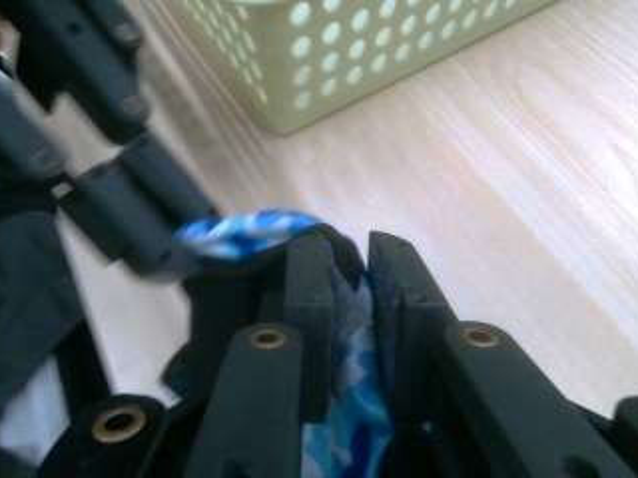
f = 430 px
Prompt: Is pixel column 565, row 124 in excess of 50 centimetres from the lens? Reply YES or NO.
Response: NO

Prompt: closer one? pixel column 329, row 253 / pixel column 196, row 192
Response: The closer one is pixel column 329, row 253.

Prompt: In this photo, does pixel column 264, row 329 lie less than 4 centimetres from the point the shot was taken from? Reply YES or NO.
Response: NO

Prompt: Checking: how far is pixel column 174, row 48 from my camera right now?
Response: Roughly 25.9 centimetres.

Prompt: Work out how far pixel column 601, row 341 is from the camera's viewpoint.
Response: Depth: 17.8 centimetres.

